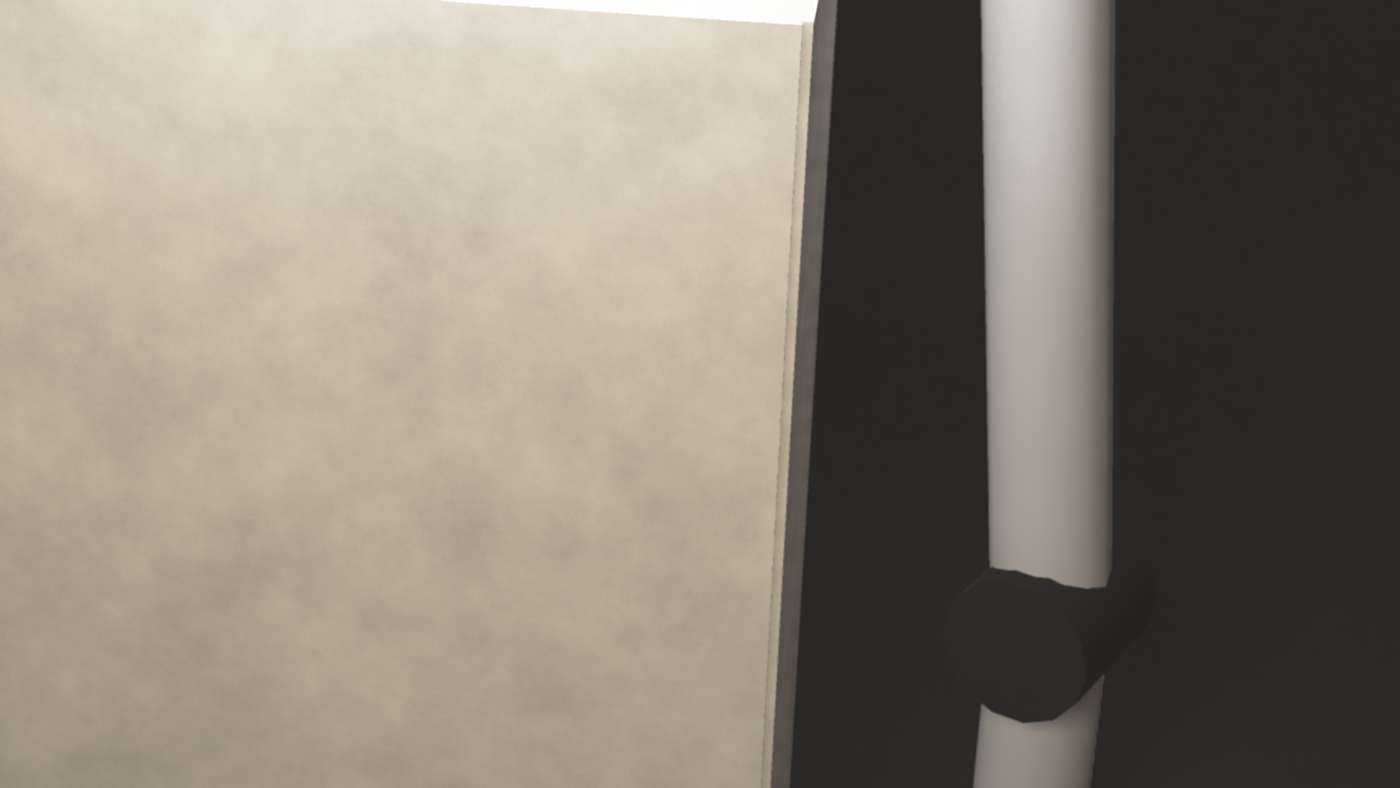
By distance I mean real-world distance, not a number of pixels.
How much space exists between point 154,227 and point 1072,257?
0.505 meters

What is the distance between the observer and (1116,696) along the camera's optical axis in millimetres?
1905

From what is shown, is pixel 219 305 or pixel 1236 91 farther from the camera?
pixel 1236 91

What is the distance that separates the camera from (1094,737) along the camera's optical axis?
5.412ft

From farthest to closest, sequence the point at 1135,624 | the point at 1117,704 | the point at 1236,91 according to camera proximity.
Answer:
the point at 1236,91
the point at 1117,704
the point at 1135,624

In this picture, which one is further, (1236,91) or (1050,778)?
(1236,91)

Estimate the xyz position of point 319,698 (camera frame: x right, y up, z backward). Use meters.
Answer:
(-0.200, -0.160, -1.421)

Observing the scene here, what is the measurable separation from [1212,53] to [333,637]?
1.917 meters

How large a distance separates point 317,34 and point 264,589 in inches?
12.05

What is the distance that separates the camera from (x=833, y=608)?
199.6 centimetres

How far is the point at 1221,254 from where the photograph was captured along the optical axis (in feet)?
8.482

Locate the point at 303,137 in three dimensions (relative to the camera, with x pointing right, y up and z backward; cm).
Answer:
(-18.7, 12.1, -127.5)

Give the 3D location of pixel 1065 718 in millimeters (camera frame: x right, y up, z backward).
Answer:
(218, -194, -1618)

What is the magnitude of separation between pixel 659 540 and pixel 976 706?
1.942 feet

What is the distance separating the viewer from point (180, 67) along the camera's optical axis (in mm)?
1265

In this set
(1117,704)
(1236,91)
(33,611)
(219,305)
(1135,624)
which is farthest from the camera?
(1236,91)

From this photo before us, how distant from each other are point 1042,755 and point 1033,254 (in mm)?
325

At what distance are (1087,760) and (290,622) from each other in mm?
522

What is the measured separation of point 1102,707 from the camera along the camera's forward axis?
6.209 feet

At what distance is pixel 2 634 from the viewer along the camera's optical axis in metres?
1.423

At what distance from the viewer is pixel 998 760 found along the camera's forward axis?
164.4cm

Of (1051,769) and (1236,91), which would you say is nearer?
(1051,769)

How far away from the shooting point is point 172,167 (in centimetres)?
128.9
